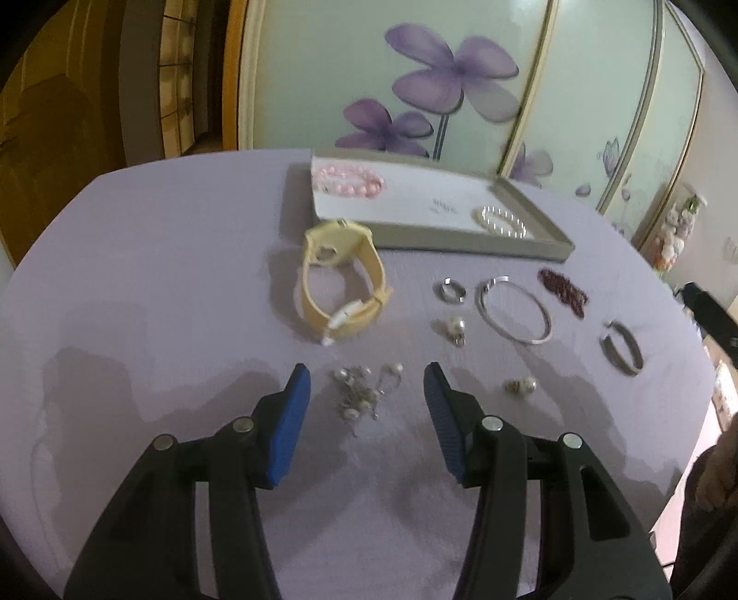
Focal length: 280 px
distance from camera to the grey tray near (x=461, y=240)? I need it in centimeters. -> about 23.7 centimetres
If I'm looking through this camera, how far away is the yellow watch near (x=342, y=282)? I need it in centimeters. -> about 19.8 centimetres
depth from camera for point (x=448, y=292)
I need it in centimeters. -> about 20.8 centimetres
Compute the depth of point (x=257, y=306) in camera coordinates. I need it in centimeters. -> about 17.1 centimetres
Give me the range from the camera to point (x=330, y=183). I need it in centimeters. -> about 28.8 centimetres
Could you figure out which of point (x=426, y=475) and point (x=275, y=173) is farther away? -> point (x=275, y=173)
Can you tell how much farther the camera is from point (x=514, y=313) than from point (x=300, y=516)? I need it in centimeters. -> about 11.2 centimetres
